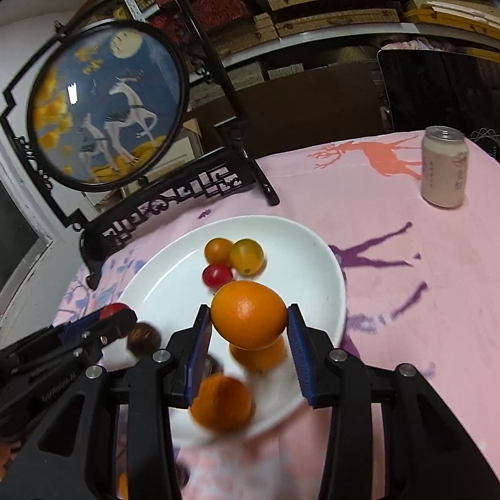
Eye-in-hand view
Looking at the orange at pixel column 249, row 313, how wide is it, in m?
About 0.038 metres.

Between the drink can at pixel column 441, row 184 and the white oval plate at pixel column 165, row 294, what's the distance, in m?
About 0.362 metres.

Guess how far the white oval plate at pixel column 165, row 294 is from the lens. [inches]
About 11.0 inches.

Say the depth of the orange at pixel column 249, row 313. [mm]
About 108 millimetres.

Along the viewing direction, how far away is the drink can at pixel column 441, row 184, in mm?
About 201 millimetres.

